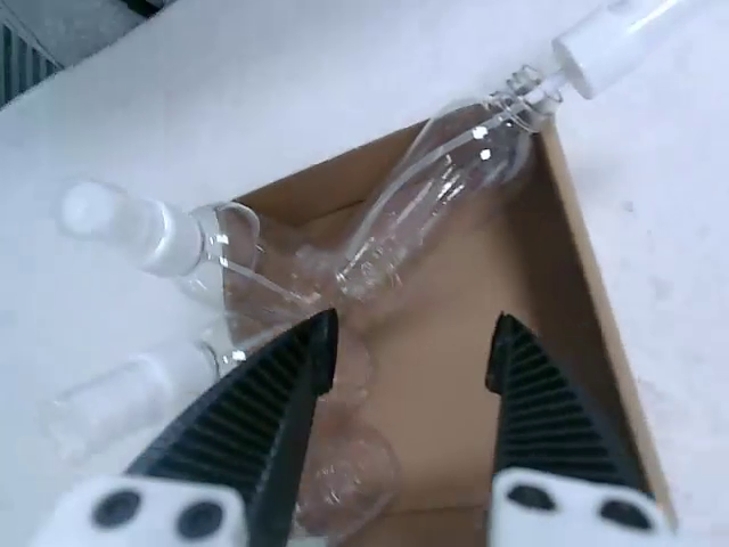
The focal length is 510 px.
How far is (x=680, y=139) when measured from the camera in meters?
0.214

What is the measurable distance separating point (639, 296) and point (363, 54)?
19.5cm

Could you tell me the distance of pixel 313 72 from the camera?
12.06 inches

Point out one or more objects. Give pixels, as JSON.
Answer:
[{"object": "bottle", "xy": [444, 194]}, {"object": "box", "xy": [576, 262]}]

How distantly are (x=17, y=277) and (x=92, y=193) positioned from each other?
13.05 inches

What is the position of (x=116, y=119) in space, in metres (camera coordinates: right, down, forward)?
(-0.186, -0.112, 0.372)

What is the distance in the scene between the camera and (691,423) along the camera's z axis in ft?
0.635

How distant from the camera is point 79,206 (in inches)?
5.43

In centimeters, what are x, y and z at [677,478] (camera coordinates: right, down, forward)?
(11.3, 7.6, 19.3)

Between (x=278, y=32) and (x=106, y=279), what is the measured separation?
8.12 inches

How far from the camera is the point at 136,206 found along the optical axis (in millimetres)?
153

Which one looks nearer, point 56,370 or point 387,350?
point 387,350

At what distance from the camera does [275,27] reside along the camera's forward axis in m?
0.325

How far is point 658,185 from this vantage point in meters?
0.214

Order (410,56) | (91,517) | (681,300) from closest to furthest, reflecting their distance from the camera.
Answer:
(91,517) → (681,300) → (410,56)

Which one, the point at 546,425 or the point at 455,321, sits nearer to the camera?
the point at 546,425

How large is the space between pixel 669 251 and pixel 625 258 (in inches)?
0.63

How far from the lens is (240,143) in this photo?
32.2cm
